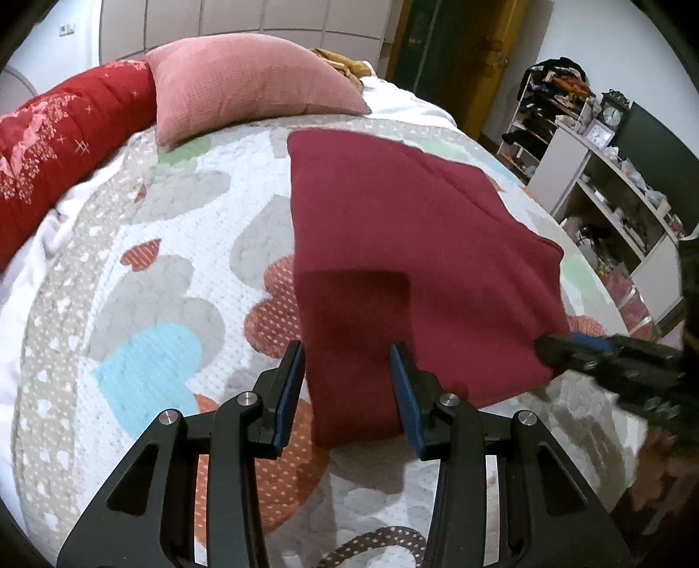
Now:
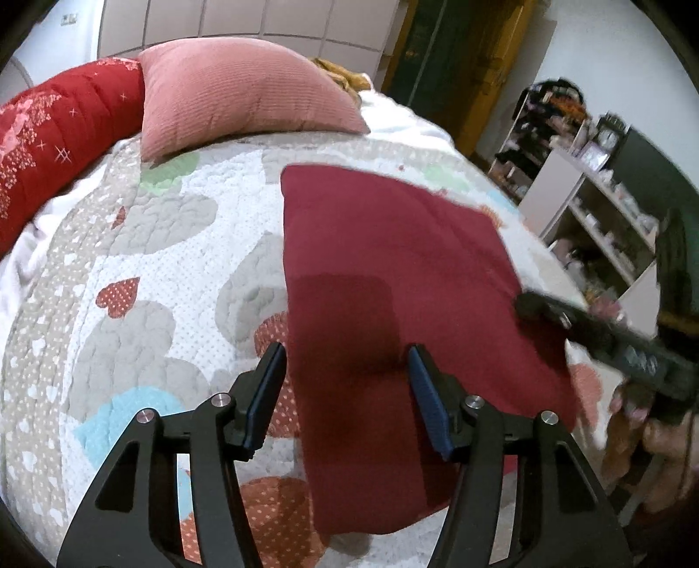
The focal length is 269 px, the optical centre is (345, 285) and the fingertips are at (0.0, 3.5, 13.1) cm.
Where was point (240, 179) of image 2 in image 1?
[250, 155]
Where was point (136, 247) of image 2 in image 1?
[158, 215]
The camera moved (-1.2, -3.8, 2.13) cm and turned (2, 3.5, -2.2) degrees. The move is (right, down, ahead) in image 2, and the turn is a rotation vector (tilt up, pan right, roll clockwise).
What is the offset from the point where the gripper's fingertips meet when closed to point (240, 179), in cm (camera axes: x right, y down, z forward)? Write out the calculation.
Match in image 1: (250, 155)
Lens distortion: too large to triangulate
Depth by eye ≈ 28.2 cm
Right of the camera ≈ -12.5 cm
Down from the camera ≈ -12.5 cm
Offset = (right, down, depth) − fingertips = (-12.5, -12.5, 28.2) − (0.0, 3.5, 13.1) = (-12.5, -16.0, 15.1) cm
Between the fingers? no
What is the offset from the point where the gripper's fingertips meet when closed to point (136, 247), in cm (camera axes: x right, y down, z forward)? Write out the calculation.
Match in image 1: (158, 215)
Lens distortion: too large to triangulate
Depth by eye ≈ 19.3 cm
Right of the camera ≈ -19.5 cm
Down from the camera ≈ -3.6 cm
Offset = (right, down, depth) − fingertips = (-19.5, -3.6, 19.3) − (0.0, 3.5, 13.1) = (-19.5, -7.1, 6.2) cm
Between the fingers? no
